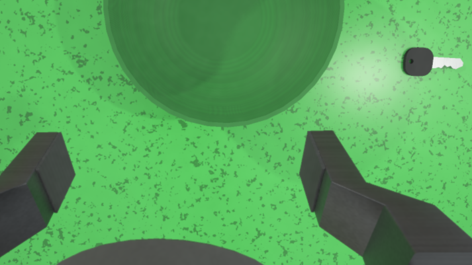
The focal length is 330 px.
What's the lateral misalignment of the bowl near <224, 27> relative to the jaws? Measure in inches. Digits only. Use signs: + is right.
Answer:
0.7
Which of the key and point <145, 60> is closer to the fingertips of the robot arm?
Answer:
point <145, 60>
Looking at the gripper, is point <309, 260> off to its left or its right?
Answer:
right
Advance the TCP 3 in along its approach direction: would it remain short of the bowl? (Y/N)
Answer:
Y
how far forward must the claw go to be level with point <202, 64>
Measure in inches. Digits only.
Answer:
5.7
